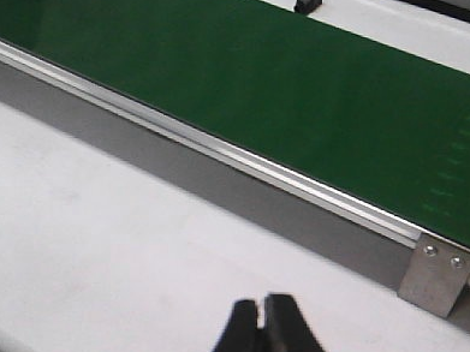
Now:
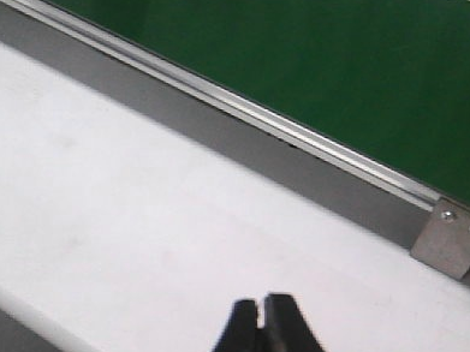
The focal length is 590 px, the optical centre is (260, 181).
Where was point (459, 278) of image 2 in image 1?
[445, 316]
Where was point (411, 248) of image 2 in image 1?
[398, 288]
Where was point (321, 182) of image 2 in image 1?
[311, 229]
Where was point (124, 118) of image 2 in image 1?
[124, 173]
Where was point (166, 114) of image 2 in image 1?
[164, 169]
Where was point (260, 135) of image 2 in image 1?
[252, 187]
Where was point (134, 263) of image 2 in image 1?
[132, 306]
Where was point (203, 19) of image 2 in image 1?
[200, 80]
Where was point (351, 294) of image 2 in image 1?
[343, 333]
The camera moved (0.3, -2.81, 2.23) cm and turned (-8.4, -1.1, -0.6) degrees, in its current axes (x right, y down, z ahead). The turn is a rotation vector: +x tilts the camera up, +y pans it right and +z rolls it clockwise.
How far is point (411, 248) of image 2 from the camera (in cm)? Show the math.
Same point in image 1: (398, 288)
Lens distortion: small
With the camera's turn undone = (398, 288) rotated by (8.4, 1.1, 0.6) degrees = (407, 202)
Shift in y = 202 - 248 = -46 px
Pixels from centre = 202 - 181 = 21 px
Depth = (focal length × move down - pixels from centre × move ahead) / shift = (590 × (-2.81) - 21 × 2.23) / (-46) = (-1657.9 - 46.83) / (-46) = -1704.73 / (-46) = 37.1 cm
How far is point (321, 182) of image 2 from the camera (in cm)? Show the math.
Same point in image 1: (311, 229)
Lens distortion: small
With the camera's turn undone = (311, 229) rotated by (8.4, 1.1, 0.6) degrees = (322, 143)
Shift in y = 143 - 182 = -39 px
Pixels from centre = 143 - 181 = -38 px
Depth = (focal length × move down - pixels from centre × move ahead) / shift = (590 × (-2.81) - (-38) × 2.23) / (-39) = (-1657.9 - (-84.74)) / (-39) = -1573.16 / (-39) = 40.3 cm
